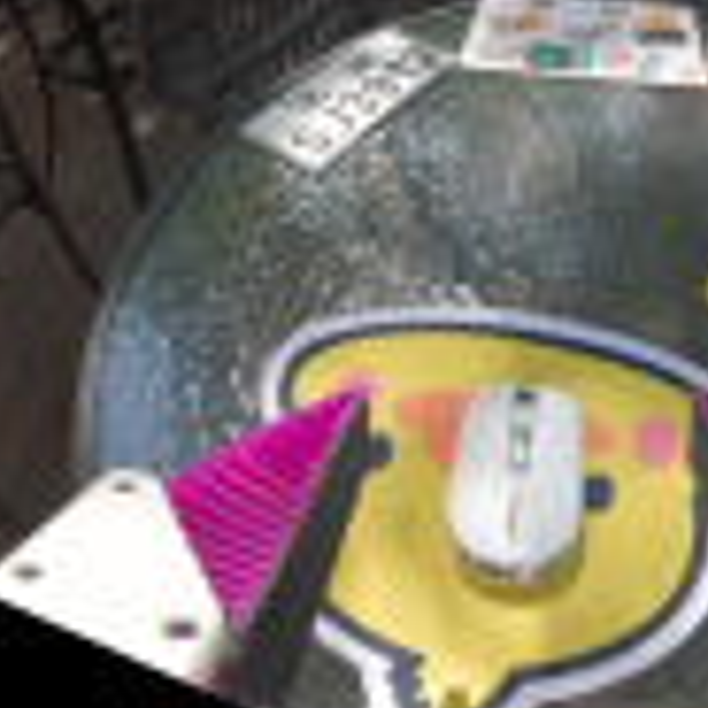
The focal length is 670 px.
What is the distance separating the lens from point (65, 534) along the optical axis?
0.103m

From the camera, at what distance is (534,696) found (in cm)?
25.0

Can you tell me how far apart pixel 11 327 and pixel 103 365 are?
127.6 centimetres

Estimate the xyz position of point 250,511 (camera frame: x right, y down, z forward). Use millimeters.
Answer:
(-20, 30, 122)

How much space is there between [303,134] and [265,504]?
40.7cm

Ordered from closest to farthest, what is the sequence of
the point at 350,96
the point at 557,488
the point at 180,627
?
1. the point at 180,627
2. the point at 557,488
3. the point at 350,96

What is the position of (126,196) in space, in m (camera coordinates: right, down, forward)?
(-0.607, -0.367, 1.667)

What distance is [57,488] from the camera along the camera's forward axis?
1.206 metres

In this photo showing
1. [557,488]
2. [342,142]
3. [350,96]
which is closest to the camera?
[557,488]

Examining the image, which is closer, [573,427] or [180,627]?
[180,627]

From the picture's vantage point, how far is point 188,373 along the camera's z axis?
1.228ft

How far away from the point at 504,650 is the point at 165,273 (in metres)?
0.294

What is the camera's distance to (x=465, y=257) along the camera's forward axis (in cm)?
39.4

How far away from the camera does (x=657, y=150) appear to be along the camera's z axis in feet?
1.388

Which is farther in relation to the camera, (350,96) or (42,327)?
(42,327)

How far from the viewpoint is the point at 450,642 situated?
272mm

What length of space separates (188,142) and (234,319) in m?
1.497

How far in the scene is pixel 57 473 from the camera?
4.029 ft

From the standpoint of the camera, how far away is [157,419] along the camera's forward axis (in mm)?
360

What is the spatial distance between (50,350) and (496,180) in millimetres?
1270

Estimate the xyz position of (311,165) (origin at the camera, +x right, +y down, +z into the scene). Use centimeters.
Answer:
(-3.2, -13.0, 46.4)

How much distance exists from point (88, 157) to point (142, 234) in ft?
5.095

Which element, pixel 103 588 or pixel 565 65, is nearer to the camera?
pixel 103 588
